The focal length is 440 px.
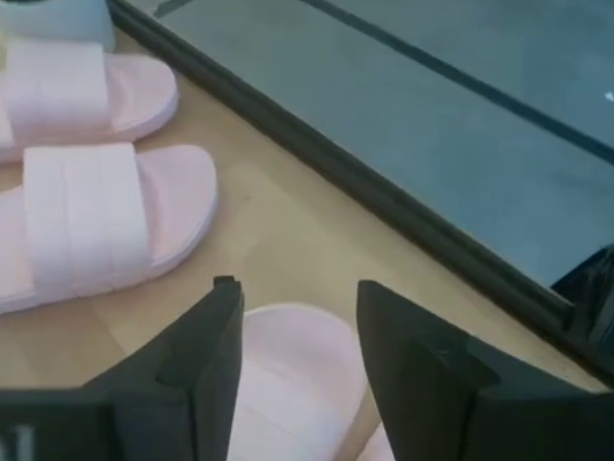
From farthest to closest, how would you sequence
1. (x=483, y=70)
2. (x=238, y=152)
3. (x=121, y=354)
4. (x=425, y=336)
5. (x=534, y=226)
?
1. (x=483, y=70)
2. (x=534, y=226)
3. (x=238, y=152)
4. (x=121, y=354)
5. (x=425, y=336)

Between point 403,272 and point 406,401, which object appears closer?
point 406,401

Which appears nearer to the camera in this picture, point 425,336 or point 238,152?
point 425,336

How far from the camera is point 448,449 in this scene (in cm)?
6.7

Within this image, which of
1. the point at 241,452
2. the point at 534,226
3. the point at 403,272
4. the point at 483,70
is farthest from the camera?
the point at 483,70

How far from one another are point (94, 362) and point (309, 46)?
1.773 m

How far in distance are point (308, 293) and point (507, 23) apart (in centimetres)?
210.9

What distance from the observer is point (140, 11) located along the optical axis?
0.420 m

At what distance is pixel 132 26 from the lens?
0.412m

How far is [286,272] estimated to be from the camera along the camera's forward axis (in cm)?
30.5

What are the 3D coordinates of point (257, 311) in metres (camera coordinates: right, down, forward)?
(-0.031, 0.050, 0.266)

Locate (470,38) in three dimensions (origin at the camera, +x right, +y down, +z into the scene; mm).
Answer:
(689, -814, 1908)

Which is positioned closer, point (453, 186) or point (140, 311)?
point (140, 311)

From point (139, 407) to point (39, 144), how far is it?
348 millimetres

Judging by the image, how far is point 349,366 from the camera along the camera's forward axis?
0.827 ft

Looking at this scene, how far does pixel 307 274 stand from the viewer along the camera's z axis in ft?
0.999

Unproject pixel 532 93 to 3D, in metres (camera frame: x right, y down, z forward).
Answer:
(0.859, -0.525, 1.746)

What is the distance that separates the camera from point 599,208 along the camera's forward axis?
1.472 m

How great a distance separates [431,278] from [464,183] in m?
1.270

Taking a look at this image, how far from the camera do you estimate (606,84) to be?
1798 millimetres

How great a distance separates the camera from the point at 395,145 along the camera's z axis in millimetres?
1552

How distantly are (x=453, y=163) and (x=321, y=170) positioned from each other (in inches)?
50.81

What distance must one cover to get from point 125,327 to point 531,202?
146.7 centimetres
